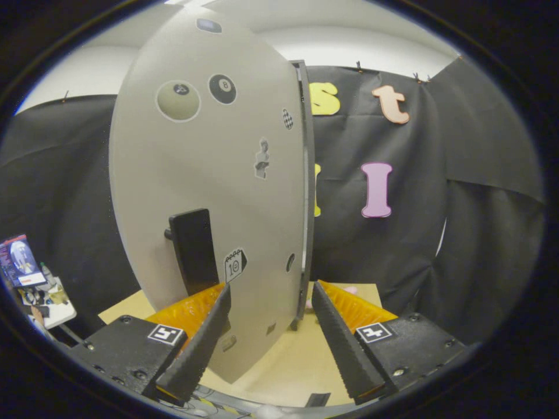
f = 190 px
When point 353,268 and point 395,194 are compared by camera distance, the farther is point 353,268.
The estimated depth of point 381,187 from the camera is 86.8 centimetres.
The image puts point 407,263 at a depth of 91.8 centimetres.
Relative to the camera, point 322,189 sits at a depth of 94.1 centimetres.
The image puts point 377,209 at a depth of 89.8 centimetres.
In this image, the depth of point 131,274 is roughly 95.9 centimetres.
